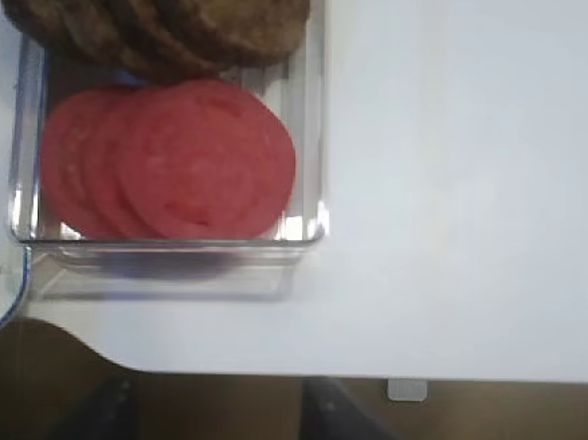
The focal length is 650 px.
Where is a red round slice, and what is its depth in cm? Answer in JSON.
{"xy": [208, 157], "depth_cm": 29.0}
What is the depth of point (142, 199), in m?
0.275
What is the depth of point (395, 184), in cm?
31.4
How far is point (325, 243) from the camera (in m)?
0.311
